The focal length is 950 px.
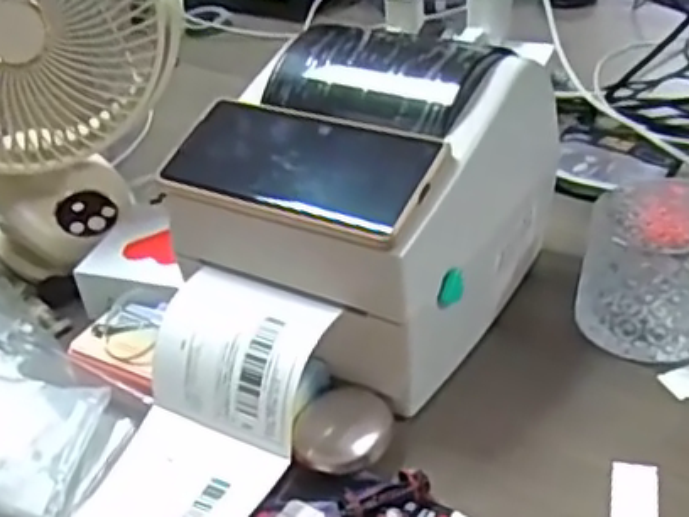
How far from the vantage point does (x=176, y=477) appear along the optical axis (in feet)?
1.72

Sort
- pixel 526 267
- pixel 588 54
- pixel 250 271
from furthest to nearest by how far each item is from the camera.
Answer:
1. pixel 588 54
2. pixel 526 267
3. pixel 250 271

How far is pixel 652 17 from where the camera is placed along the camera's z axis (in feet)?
3.36

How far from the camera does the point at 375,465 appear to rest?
0.54 m

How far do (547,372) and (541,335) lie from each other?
35 millimetres

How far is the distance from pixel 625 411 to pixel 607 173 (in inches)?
10.29

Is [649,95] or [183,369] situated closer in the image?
[183,369]

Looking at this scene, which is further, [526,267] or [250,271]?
[526,267]

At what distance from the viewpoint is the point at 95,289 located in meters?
0.66

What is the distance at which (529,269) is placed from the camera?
67.5 centimetres

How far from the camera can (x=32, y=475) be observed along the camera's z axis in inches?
20.61

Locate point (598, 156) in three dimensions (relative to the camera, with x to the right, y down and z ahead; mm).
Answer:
(207, -83, 781)

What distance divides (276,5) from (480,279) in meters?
0.65

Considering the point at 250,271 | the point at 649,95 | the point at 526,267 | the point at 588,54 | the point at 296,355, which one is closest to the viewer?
the point at 296,355

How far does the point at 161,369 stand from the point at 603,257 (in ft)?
0.90

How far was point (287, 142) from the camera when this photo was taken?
1.803 ft

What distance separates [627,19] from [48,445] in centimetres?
77.8

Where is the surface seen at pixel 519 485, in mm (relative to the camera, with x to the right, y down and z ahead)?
(95, 124, 522)

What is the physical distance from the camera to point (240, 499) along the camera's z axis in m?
0.51

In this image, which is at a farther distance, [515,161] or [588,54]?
[588,54]

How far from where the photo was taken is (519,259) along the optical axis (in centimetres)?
62.5

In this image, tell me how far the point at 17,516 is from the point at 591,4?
32.45 inches

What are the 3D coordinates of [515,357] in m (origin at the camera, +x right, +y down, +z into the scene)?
(0.109, 0.063, 0.607)
